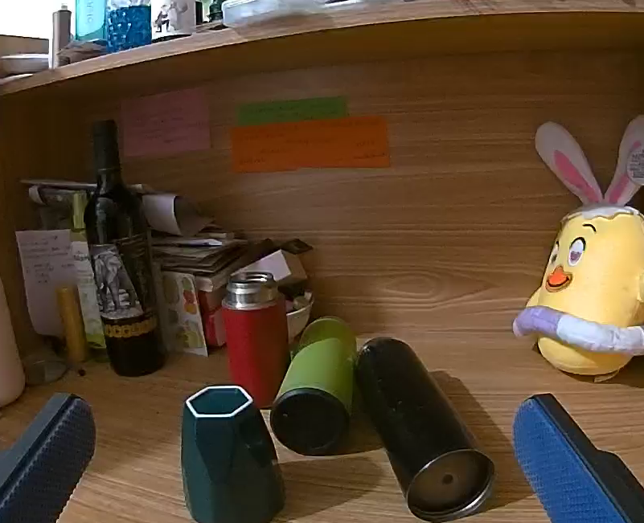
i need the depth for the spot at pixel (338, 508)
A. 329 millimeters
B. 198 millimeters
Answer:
A
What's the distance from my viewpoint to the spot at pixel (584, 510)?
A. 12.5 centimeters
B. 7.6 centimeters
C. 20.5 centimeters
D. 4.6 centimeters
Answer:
B
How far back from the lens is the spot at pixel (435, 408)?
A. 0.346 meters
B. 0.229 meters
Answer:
A
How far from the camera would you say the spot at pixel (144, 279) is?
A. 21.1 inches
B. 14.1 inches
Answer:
A
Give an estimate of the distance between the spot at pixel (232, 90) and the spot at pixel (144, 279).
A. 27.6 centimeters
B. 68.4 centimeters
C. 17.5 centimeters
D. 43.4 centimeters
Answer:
A
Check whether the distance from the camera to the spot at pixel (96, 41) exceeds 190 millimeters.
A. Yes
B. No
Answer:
A
